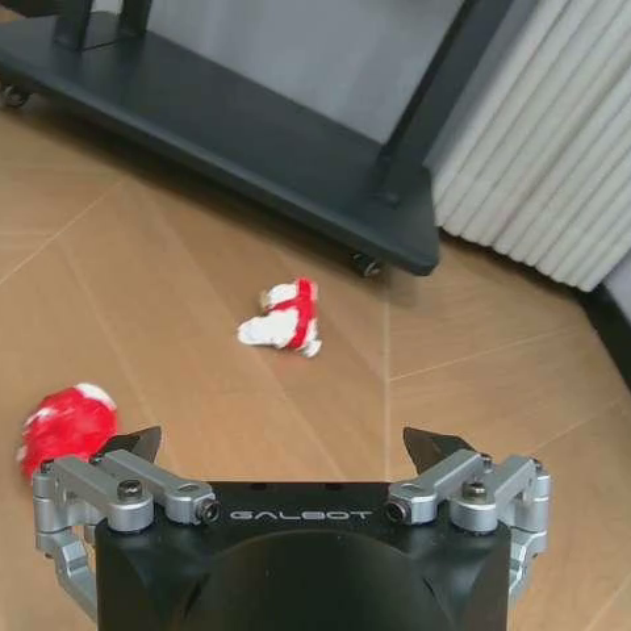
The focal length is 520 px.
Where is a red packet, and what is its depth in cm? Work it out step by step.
Pixel: (69, 426)
Opposite edges: (21, 442), (116, 410)
Apparent size = sqrt((116 - 21)**2 + (442 - 410)**2) = 100 px
Actual size ~ 6.8 cm
Depth = focal length * actual size / apparent size = 520 * 6.8 / 100 = 35.4 cm
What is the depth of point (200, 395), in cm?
47.5
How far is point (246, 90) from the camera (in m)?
0.935
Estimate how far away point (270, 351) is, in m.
0.559
